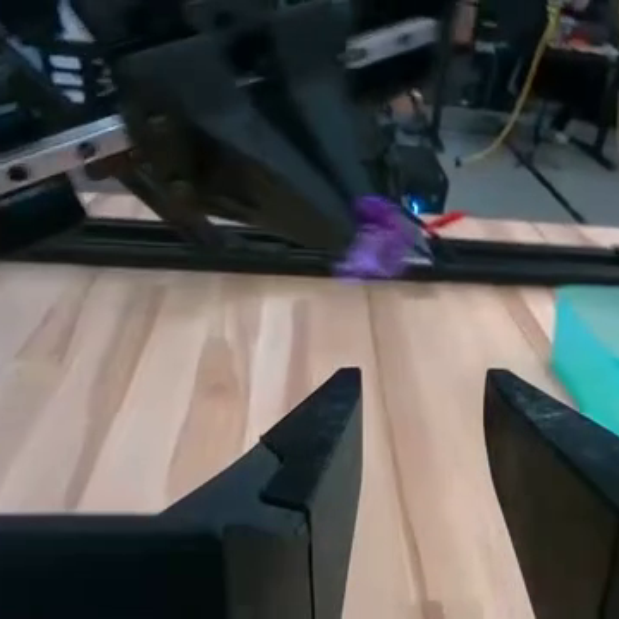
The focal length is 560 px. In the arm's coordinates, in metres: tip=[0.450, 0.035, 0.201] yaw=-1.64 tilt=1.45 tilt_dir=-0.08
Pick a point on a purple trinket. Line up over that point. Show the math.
Purple trinket: pixel (379, 239)
Spot straight below the gripper: below the picture
Offset right in the picture ≈ -0.013 m
Offset up in the picture ≈ 0.051 m
Picture right, in the arm's axes = (cos(yaw), sin(yaw)) = (cos(-1.64), sin(-1.64)) = (-0.069, -0.998)
Picture up, in the arm's axes = (-sin(yaw), cos(yaw)) = (0.998, -0.069)
Move = offset right * picture right + offset up * picture up = -0.013 * (-0.069, -0.998) + 0.051 * (0.998, -0.069) = (0.052, 0.009) m
New position = tip + move = (0.450, 0.035) + (0.052, 0.009) = (0.502, 0.044) m
Length of the move = sqrt(0.052^2 + 0.009^2) = 0.053 m
Lined up already (within 0.02 m)? 0.053 >= 0.02, so no
